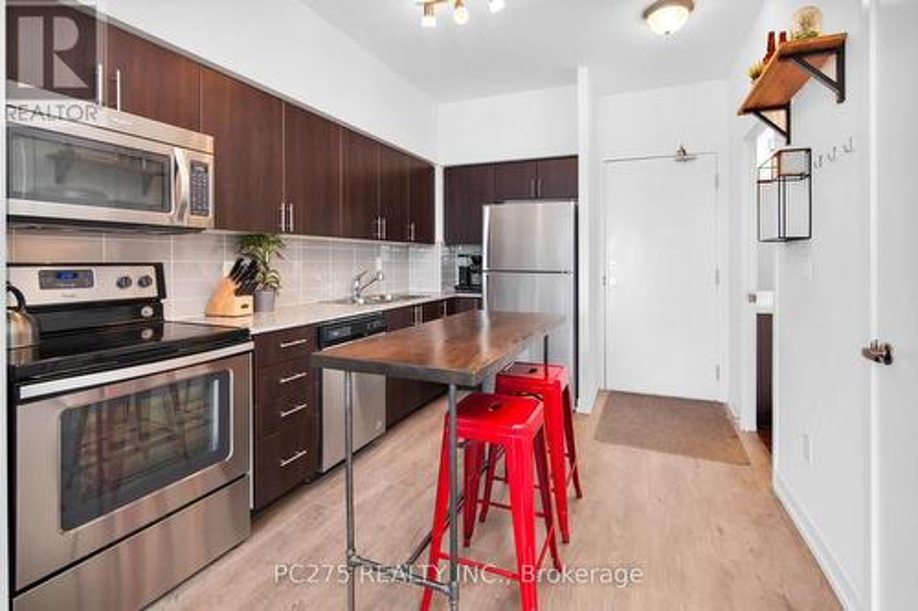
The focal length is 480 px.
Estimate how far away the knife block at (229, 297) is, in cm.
251.6
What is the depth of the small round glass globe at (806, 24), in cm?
183.4
